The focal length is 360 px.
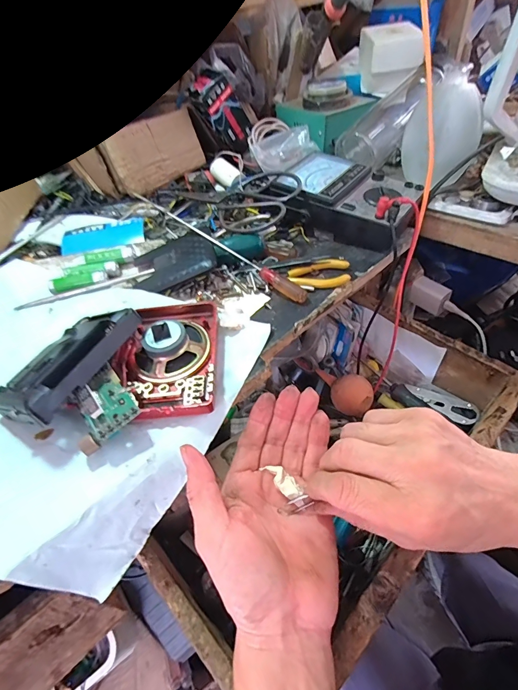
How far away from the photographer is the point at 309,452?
284 mm

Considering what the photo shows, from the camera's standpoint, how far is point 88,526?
24.7cm

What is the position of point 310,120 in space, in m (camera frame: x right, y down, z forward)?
(0.079, -0.343, 0.547)

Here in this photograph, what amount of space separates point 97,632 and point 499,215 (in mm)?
610

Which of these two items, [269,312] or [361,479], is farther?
[269,312]

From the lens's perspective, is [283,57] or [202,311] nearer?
[202,311]

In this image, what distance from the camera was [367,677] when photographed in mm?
394

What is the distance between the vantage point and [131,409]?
26.1 cm

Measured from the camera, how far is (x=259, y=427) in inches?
11.59

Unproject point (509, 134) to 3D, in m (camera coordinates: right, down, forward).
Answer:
(0.302, -0.253, 0.430)

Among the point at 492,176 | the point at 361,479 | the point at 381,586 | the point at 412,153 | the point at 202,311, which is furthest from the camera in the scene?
the point at 412,153

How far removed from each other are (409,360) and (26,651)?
485mm

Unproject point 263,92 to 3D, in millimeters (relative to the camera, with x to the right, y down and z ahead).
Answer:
(9, -438, 620)

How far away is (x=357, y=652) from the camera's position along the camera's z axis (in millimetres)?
248

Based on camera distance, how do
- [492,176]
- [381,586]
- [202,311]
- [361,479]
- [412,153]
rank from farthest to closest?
[412,153] > [492,176] > [202,311] > [381,586] > [361,479]

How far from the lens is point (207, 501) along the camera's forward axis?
0.235 metres

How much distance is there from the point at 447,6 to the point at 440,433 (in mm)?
917

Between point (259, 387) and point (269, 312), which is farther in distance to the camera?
point (269, 312)

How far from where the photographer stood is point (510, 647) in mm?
414

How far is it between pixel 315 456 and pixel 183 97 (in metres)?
0.544

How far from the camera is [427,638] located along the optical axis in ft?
2.585

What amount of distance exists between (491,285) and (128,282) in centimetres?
72.4

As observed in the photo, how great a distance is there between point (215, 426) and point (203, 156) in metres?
0.451
